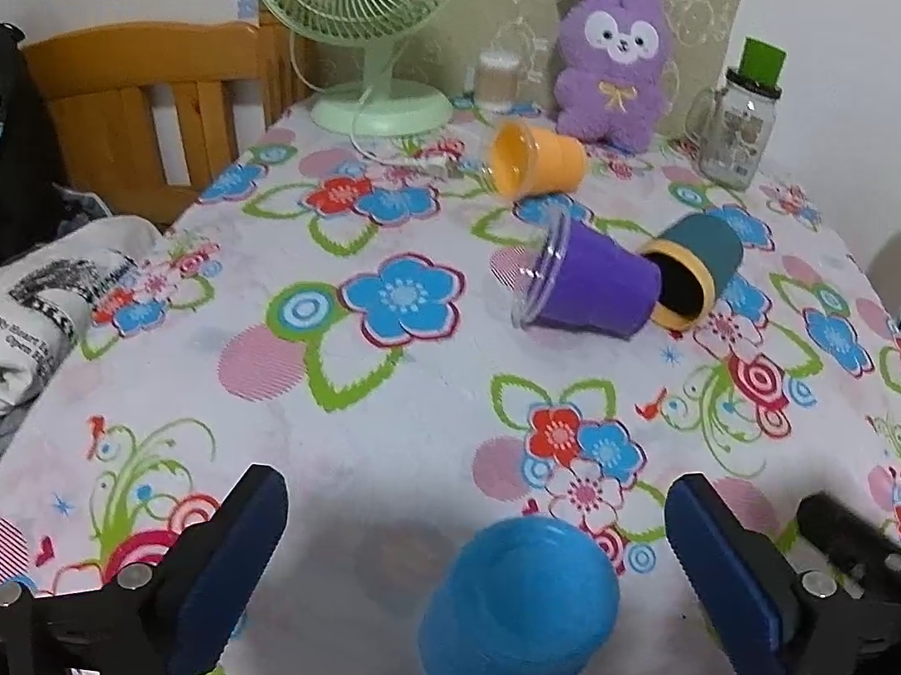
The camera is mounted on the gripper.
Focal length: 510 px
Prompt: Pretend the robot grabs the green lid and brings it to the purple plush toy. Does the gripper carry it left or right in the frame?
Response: left

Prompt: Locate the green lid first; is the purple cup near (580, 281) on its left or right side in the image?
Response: left

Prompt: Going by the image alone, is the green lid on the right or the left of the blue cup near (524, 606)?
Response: right

